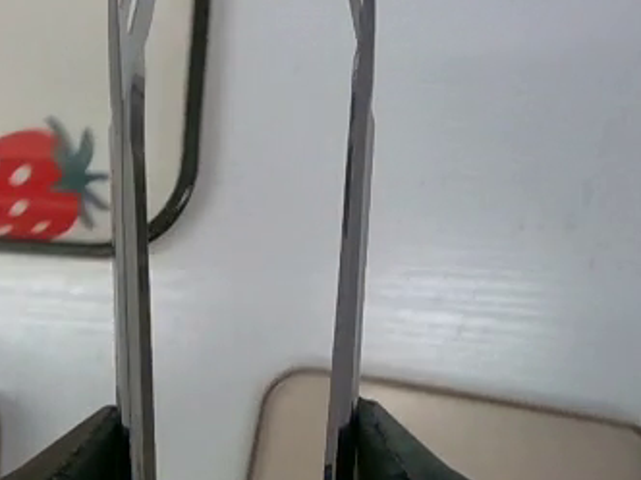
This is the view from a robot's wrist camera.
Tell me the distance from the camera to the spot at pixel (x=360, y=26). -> 36.8 centimetres.
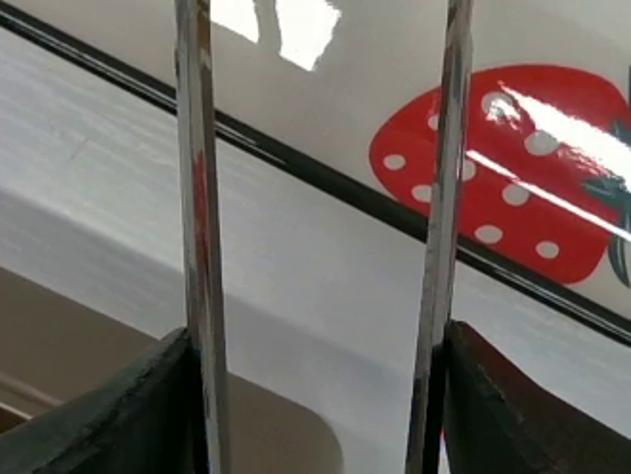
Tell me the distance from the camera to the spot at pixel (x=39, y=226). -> 22.7 centimetres.
